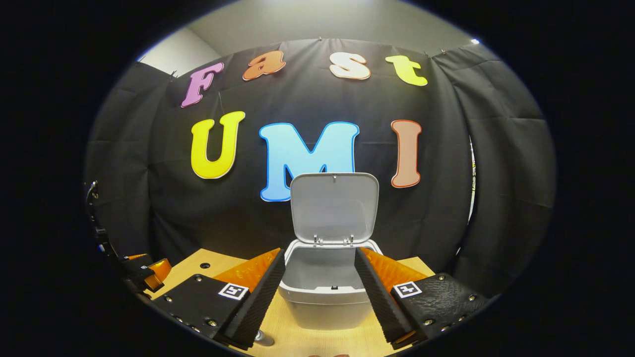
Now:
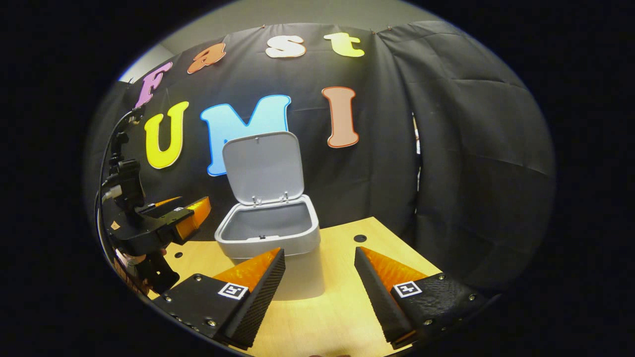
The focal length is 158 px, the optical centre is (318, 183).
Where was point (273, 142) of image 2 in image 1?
[351, 182]
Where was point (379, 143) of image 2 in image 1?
[439, 183]
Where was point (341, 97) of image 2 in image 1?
[409, 132]
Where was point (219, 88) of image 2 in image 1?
[280, 103]
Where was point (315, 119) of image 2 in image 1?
[382, 155]
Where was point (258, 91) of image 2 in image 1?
[323, 114]
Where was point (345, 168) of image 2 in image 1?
[404, 208]
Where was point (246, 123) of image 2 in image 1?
[310, 149]
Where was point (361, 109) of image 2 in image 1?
[425, 147]
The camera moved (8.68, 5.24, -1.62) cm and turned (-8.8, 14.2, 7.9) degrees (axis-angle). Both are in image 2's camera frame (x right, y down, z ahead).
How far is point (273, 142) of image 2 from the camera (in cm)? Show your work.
In image 1: (351, 182)
Lens distortion: too large to triangulate
Depth by eye: about 33.7 cm
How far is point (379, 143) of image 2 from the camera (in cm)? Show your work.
In image 1: (439, 183)
Lens distortion: too large to triangulate
Depth by eye: about 63.9 cm
